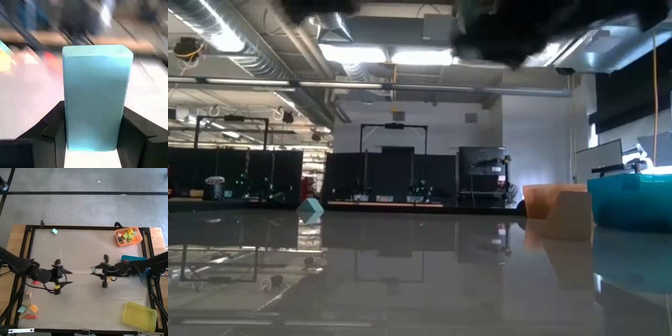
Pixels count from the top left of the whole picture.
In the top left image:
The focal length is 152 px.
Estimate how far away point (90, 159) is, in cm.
28.0
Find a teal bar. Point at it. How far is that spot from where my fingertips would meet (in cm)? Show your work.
Where the fingertips would meet: pixel (86, 109), depth ~ 10.9 cm
Teal bar: pixel (96, 93), depth ~ 7.3 cm
Ahead = object depth - fingertip depth = 7.3 - 10.9 = -3.6 cm
Right of the fingertips ~ 0.1 cm
Down from the fingertips ~ -1.4 cm
Distance = sqrt(ahead**2 + right**2 + down**2) = sqrt((-3.6)**2 + 0.1**2 + (-1.4)**2) = 3.9 cm
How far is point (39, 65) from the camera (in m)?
0.51
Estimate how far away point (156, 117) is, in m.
0.38
